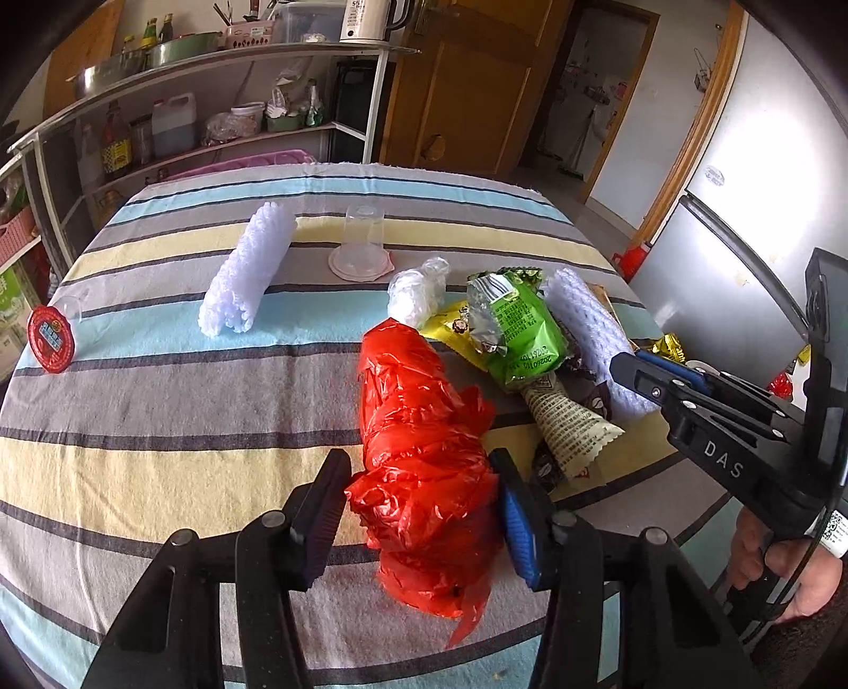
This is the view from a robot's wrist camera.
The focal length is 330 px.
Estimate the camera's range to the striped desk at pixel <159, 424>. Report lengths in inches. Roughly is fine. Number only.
5
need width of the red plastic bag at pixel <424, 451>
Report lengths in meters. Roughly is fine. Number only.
0.05
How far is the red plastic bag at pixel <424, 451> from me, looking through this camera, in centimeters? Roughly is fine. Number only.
10
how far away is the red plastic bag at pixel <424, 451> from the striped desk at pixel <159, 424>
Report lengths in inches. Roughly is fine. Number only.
5
